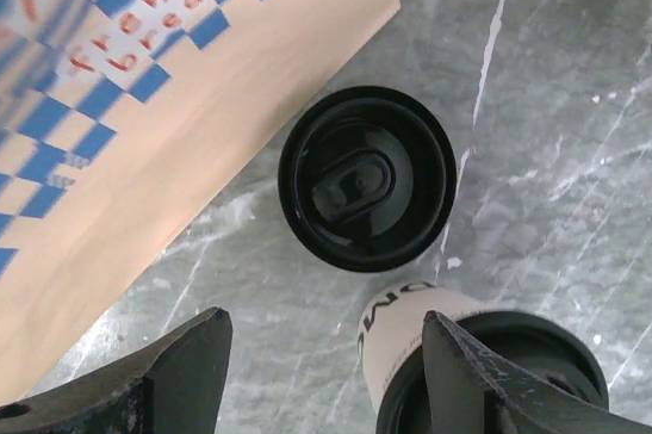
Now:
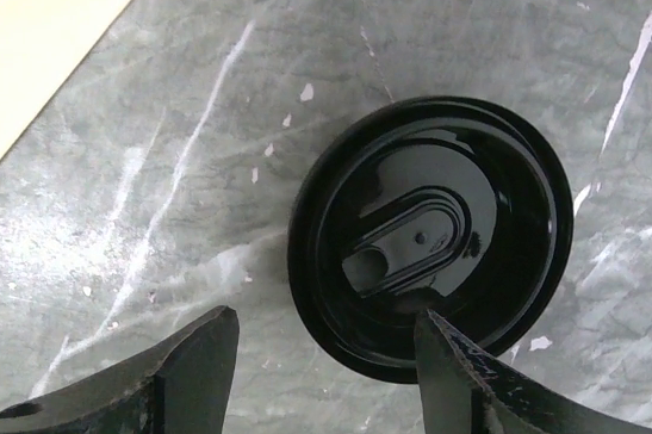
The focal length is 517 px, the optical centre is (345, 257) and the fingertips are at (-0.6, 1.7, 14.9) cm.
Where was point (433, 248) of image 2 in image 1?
[371, 190]
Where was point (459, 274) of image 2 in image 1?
[390, 207]
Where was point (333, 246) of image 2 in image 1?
[306, 188]
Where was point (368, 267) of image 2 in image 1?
[330, 200]
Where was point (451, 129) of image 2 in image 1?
[372, 109]
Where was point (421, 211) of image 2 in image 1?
[361, 166]
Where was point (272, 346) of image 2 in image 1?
[269, 266]
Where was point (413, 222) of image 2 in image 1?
[356, 172]
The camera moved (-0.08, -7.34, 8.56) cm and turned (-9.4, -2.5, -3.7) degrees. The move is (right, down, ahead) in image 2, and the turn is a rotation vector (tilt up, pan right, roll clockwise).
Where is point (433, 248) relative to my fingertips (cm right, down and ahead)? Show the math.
Same point in image 1: (371, 190)
Lens distortion: small
Without the rotation = (371, 190) rotated by (9.4, 2.5, 3.7) degrees = (402, 103)
Parallax in y = 103 − 248 = -145 px
Pixels from centre = 103 − 257 = -154 px
Depth = (focal length × move down − pixels from centre × move ahead) / parallax = (517 × (-7.34) − (-154) × 8.56) / (-145) = (-3794.78 − (-1318.24)) / (-145) = -2476.54 / (-145) = 17.1 cm
Right of the camera = (x − centre x) × depth / focal length = (433 − 345) × 17.1 / 517 = 2.9 cm
Down from the camera = (y − centre y) × depth / focal length = (248 − 257) × 17.1 / 517 = -0.3 cm
From the fingertips = (right, down, depth) − fingertips = (2.9, -0.3, 17.1) − (-0.6, 1.7, 14.9) = (3.5, -2.0, 2.2) cm
Is that point where the fingertips would close? no
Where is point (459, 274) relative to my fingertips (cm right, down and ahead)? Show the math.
Same point in image 1: (390, 207)
Lens distortion: small
Without the rotation = (390, 207) rotated by (9.4, 2.5, 3.7) degrees = (421, 123)
Parallax in y = 123 − 274 = -151 px
Pixels from centre = 123 − 257 = -134 px
Depth = (focal length × move down − pixels from centre × move ahead) / parallax = (517 × (-7.34) − (-134) × 8.56) / (-151) = (-3794.78 − (-1147.04)) / (-151) = -2647.74 / (-151) = 17.5 cm
Right of the camera = (x − centre x) × depth / focal length = (459 − 345) × 17.5 / 517 = 3.9 cm
Down from the camera = (y − centre y) × depth / focal length = (274 − 257) × 17.5 / 517 = 0.6 cm
From the fingertips = (right, down, depth) − fingertips = (3.9, 0.6, 17.5) − (-0.6, 1.7, 14.9) = (4.5, -1.1, 2.6) cm
Is that point where the fingertips would close? no
